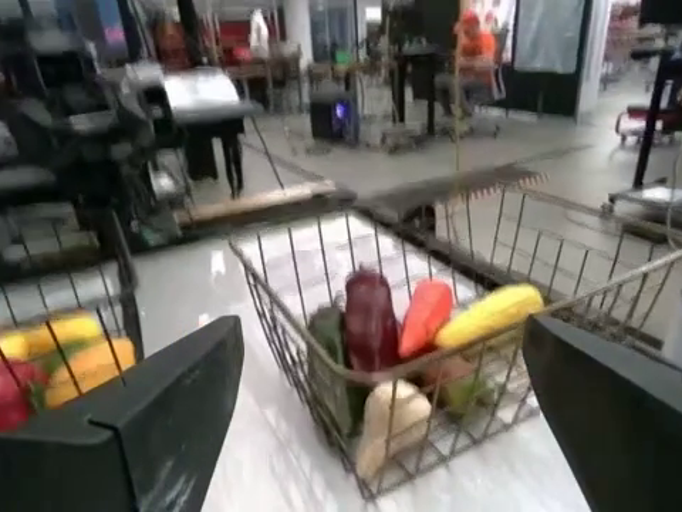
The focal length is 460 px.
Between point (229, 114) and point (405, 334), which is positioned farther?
point (229, 114)

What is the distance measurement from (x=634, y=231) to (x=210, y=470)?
3.322 metres

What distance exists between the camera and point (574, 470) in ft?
0.298

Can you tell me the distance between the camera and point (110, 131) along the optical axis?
481 mm

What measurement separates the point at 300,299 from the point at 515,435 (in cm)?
27.2

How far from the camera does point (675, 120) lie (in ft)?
10.964

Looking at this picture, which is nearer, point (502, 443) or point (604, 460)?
point (604, 460)

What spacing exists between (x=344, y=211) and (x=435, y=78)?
4503mm

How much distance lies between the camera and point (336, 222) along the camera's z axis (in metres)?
0.760

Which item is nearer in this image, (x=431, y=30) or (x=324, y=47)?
(x=431, y=30)

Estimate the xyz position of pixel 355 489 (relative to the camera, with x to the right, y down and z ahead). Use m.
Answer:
(0.010, 0.158, 0.310)

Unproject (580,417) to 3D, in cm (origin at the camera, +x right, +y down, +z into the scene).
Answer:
(4.5, 3.1, 8.7)

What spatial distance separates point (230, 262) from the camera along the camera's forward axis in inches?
25.64

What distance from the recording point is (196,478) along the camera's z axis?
8.5cm

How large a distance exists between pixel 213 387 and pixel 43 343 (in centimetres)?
38.3

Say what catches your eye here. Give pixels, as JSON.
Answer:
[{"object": "whitish garlic", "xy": [388, 413]}]

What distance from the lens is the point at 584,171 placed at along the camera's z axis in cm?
377.4

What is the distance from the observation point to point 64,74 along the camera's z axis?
18.56 inches
